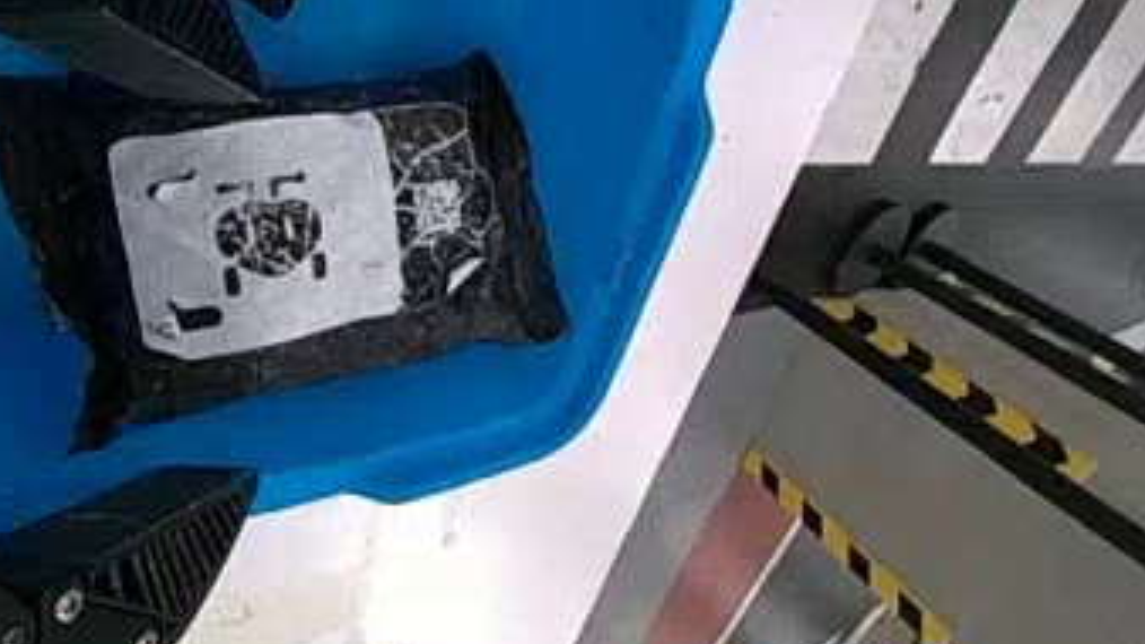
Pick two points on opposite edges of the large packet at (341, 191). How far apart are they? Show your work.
Physical span ≈ 12.7 cm
Edge pixels: (39, 263), (527, 148)
Apparent span = √((527 − 39)² + (263 − 148)²) = 501 px
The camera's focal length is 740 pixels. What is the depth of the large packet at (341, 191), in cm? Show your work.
Distance = focal length × physical span / apparent span = 740 × 12.7 / 501 = 18.8 cm
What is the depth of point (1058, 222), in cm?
321.5
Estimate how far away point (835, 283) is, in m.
2.230
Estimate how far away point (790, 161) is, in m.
0.368
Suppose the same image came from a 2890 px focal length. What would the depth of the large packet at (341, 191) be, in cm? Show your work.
Distance = focal length × physical span / apparent span = 2890 × 12.7 / 501 = 73.3 cm
